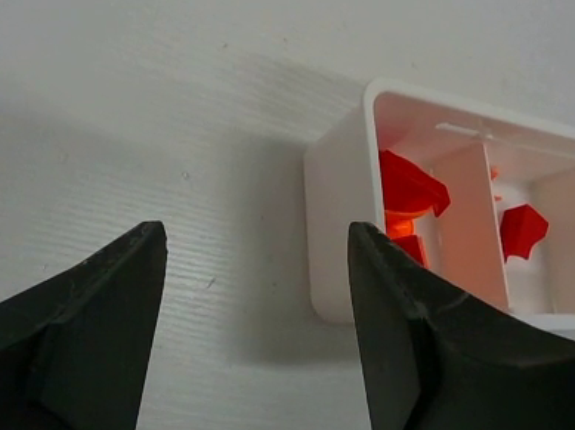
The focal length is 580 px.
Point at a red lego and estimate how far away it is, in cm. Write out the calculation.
Pixel: (525, 228)
Edges: (522, 206), (525, 257)
Span in pixels = sqrt((525 - 522)**2 + (257 - 206)**2) = 51 px
True span ~ 2.9 cm
Distance = focal length * true span / span in pixels = 580 * 2.9 / 51 = 33.0 cm
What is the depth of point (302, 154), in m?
0.275
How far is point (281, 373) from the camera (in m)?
0.237
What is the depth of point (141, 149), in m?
0.233
